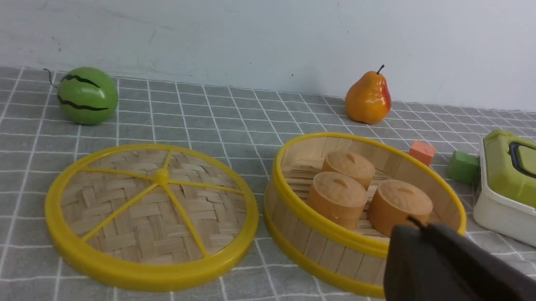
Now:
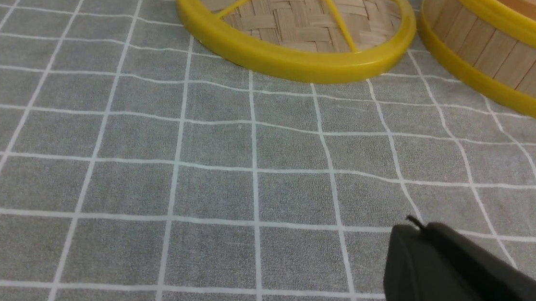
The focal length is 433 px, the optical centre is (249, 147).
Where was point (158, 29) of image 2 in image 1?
[28, 254]
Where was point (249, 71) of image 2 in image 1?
[114, 289]
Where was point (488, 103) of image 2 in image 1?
[318, 284]
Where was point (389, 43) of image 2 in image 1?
[235, 241]
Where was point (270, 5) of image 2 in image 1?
[131, 222]
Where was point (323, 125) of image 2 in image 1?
out of view
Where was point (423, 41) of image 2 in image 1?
[267, 227]
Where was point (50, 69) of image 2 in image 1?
out of view
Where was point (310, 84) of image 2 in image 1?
[170, 292]
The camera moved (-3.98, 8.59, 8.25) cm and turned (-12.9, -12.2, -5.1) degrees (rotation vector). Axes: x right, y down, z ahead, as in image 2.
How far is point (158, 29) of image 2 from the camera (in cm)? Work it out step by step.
Same point in image 1: (28, 254)
Lens distortion: small
Corrected for the turn = (28, 254) rotated by (12.9, 12.2, 5.1) degrees = (135, 136)
Disparity in y = 136 - 29 = 107 px
Pixels from centre = 136 - 147 = -11 px
Depth = (focal length · move down - pixels from centre · move ahead) / disparity = (433 · 8.59 - (-11) · 8.25) / 107 = (3719.47 - (-90.75)) / 107 = 3810.22 / 107 = 35.6 cm
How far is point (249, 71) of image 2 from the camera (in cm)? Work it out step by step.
Same point in image 1: (114, 289)
Lens distortion: small
Corrected for the turn = (114, 289) rotated by (12.9, 12.2, 5.1) degrees = (207, 176)
Disparity in y = 176 - 71 = 105 px
Pixels from centre = 176 - 147 = 29 px
Depth = (focal length · move down - pixels from centre · move ahead) / disparity = (433 · 8.59 - 29 · 8.25) / 105 = (3719.47 - 239.25) / 105 = 3480.22 / 105 = 33.1 cm
